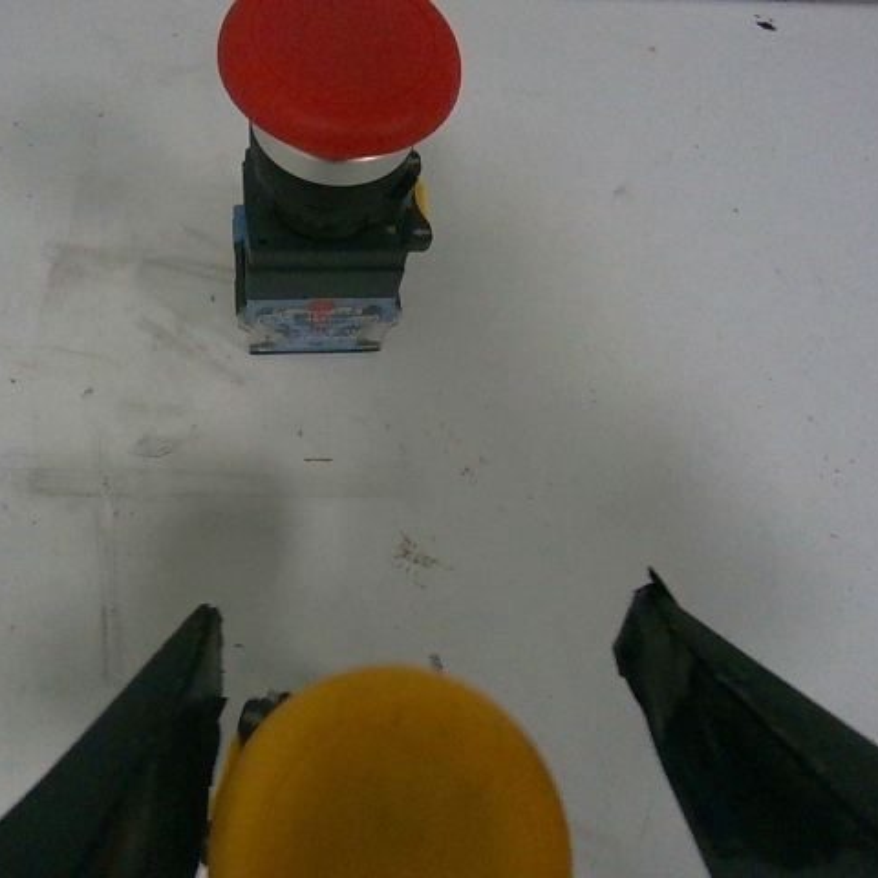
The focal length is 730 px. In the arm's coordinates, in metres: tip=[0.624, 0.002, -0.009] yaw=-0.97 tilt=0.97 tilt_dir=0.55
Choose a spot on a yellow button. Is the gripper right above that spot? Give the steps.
Yellow button: pixel (388, 778)
Spot straight below the gripper: (349, 671)
Gap right in the picture ≈ -0.004 m
Gap up in the picture ≈ -0.022 m
Picture right, in the arm's axes = (cos(yaw), sin(yaw)) = (cos(-0.97), sin(-0.97)) = (0.565, -0.825)
Picture up, in the arm's axes = (-sin(yaw), cos(yaw)) = (0.825, 0.565)
Move = gap right · picture right + gap up · picture up = -0.004 · (0.565, -0.825) + (-0.022) · (0.825, 0.565) = (-0.020, -0.009) m
New position = tip + move = (0.624, 0.002) + (-0.020, -0.009) = (0.604, -0.007) m
Length of the move = √((-0.020)² + (-0.009)²) = 0.022 m
Lined up (within 0.02 m)? 0.022 ≥ 0.02, so no
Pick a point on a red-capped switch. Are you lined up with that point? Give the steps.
Red-capped switch: pixel (337, 64)
Spot straight below the gripper: (349, 671)
Gap right in the picture ≈ -0.011 m
Gap up in the picture ≈ 0.078 m
Picture right, in the arm's axes = (cos(yaw), sin(yaw)) = (cos(-0.97), sin(-0.97)) = (0.565, -0.825)
Picture up, in the arm's axes = (-sin(yaw), cos(yaw)) = (0.825, 0.565)
Move = gap right · picture right + gap up · picture up = -0.011 · (0.565, -0.825) + 0.078 · (0.825, 0.565) = (0.058, 0.053) m
New position = tip + move = (0.624, 0.002) + (0.058, 0.053) = (0.682, 0.055) m
Length of the move = √(0.058² + 0.053²) = 0.079 m
Lined up (within 0.02 m)? 0.079 ≥ 0.02, so no
